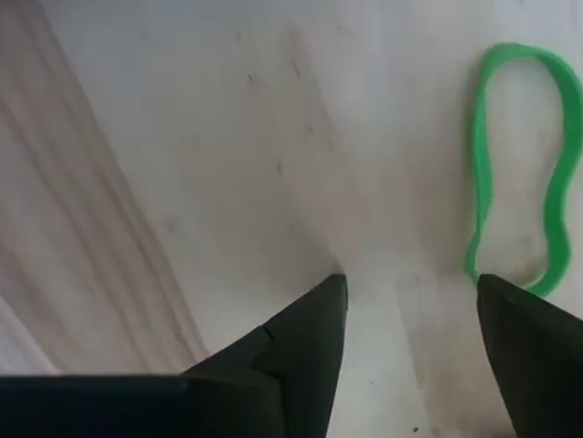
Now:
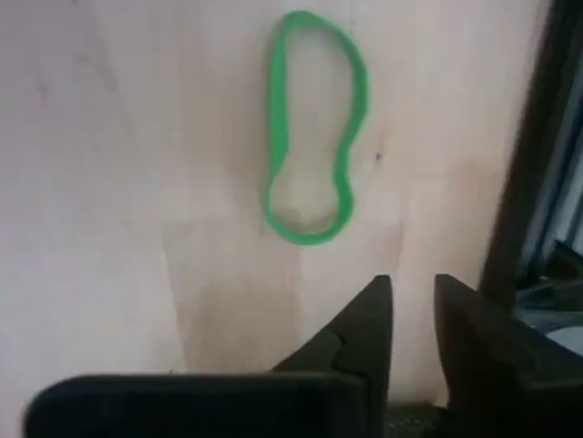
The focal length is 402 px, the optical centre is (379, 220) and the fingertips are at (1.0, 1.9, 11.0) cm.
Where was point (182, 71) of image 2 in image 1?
[391, 131]
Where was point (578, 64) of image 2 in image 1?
out of view
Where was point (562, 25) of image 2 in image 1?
out of view
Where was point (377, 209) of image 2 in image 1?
out of view
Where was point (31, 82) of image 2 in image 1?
[271, 165]
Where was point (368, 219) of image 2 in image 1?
out of view
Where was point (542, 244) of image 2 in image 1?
out of view
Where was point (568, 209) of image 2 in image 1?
out of view
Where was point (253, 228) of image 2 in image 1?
[465, 283]
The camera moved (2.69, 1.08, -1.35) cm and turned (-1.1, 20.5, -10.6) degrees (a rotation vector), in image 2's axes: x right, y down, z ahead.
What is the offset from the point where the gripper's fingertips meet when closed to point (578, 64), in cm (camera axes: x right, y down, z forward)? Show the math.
Same point in image 1: out of view, so can't triangulate
Depth by eye ≈ 14.5 cm
Right of the camera = (x - centre x) × depth / focal length = (578 - 379) × 14.5 / 402 = 7.2 cm
Down from the camera = (y - centre y) × depth / focal length = (64 - 220) × 14.5 / 402 = -5.6 cm
From the fingertips = (right, down, depth) - fingertips = (7.2, -5.6, 14.5) - (1.0, 1.9, 11.0) = (6.2, -7.5, 3.5) cm
Between the fingers? no
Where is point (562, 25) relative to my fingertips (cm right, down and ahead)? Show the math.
Same point in image 1: out of view, so can't triangulate
Depth by eye ≈ 14.5 cm
Right of the camera = (x - centre x) × depth / focal length = (562 - 379) × 14.5 / 402 = 6.6 cm
Down from the camera = (y - centre y) × depth / focal length = (25 - 220) × 14.5 / 402 = -7.0 cm
From the fingertips = (right, down, depth) - fingertips = (6.6, -7.0, 14.5) - (1.0, 1.9, 11.0) = (5.6, -8.9, 3.5) cm
Between the fingers? no
